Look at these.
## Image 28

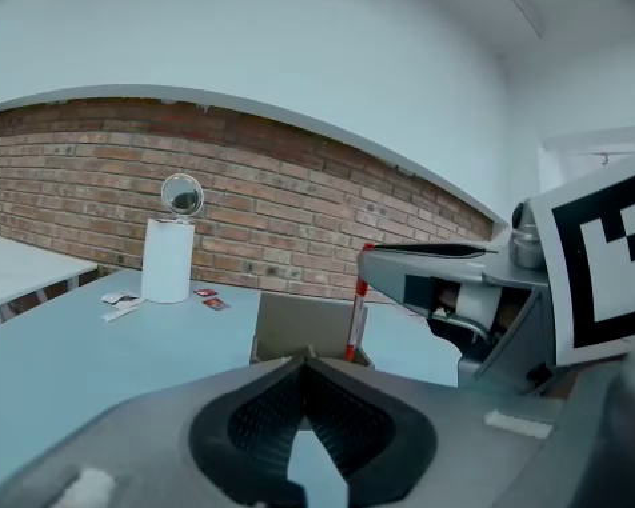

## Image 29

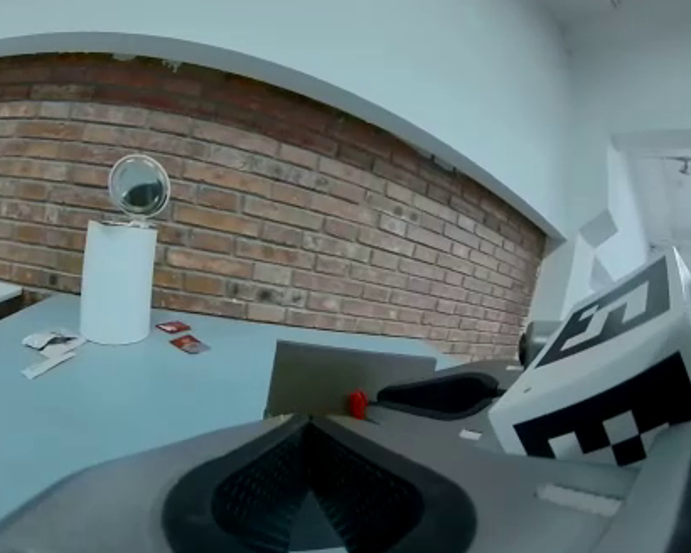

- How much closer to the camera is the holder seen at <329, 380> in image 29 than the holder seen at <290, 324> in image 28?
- 2.3in
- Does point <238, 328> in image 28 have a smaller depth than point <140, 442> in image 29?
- No
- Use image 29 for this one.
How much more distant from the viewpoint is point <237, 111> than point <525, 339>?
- 18.1in
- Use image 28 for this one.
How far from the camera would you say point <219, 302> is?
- 21.4in
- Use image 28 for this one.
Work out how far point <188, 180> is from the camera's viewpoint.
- 19.6in
